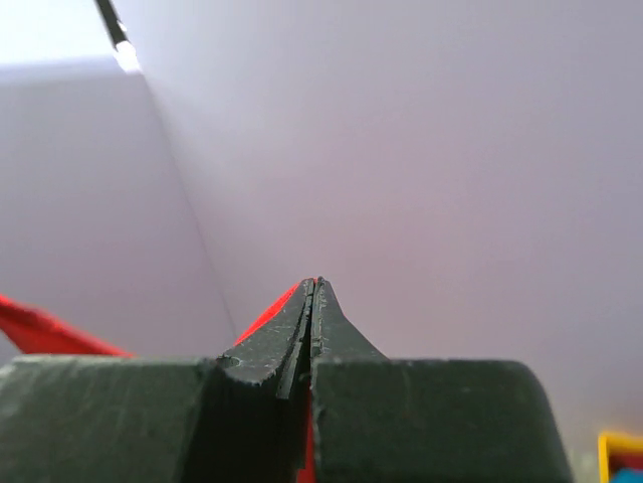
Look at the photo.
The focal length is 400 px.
Of the surface at (x=612, y=230) and the surface at (x=131, y=149), which sits deeper in the scene?
The surface at (x=131, y=149).
Is the surface at (x=369, y=134) more than 1 metre from where the picture was taken?
Nope.
How far into the scene is the surface at (x=316, y=129), counting from the camera? (Unit: metres)
0.755 metres.
